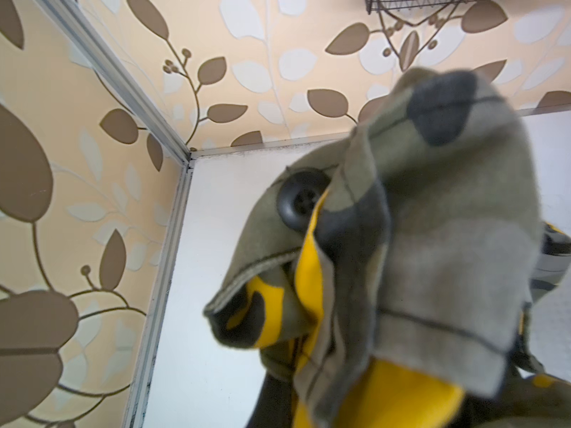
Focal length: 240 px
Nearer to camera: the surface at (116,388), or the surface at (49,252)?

surface at (49,252)

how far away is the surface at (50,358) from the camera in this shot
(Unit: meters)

0.383

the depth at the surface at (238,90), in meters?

0.548

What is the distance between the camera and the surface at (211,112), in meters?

0.601

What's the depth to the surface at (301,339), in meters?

0.080

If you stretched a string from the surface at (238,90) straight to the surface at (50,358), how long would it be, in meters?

0.551

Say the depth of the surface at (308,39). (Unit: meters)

0.451

